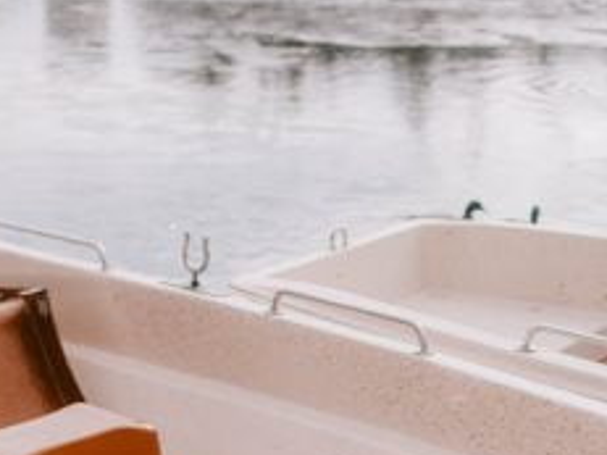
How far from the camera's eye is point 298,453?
4.16 meters

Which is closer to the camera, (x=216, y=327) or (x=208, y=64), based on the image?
(x=216, y=327)

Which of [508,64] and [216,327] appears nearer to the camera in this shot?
[216,327]

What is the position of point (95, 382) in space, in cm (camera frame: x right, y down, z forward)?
(-61, 46, 471)

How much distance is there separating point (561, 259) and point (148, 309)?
6.36 ft

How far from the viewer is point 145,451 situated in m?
3.75

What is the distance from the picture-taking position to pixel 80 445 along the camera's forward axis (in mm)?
3611

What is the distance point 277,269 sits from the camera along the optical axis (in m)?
5.47

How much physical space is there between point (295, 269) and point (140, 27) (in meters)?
22.4

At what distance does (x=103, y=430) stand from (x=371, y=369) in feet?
2.52

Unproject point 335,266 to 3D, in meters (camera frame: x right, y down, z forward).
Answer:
(0.12, 0.15, 5.73)

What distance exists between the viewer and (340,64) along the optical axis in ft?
72.6

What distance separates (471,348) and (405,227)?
1.45 m

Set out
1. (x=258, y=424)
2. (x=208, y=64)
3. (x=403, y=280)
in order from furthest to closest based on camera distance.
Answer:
(x=208, y=64)
(x=403, y=280)
(x=258, y=424)

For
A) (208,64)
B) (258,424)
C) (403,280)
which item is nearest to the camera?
(258,424)

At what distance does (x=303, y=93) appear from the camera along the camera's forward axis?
740 inches

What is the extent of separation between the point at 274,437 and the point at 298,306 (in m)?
0.70

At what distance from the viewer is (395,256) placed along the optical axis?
6088 millimetres

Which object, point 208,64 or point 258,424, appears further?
point 208,64

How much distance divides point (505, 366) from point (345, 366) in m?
0.74

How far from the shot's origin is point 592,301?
5.89m

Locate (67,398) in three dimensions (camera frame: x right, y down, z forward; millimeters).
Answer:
(-681, 495, 4608)

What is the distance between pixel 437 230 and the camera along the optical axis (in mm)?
6201
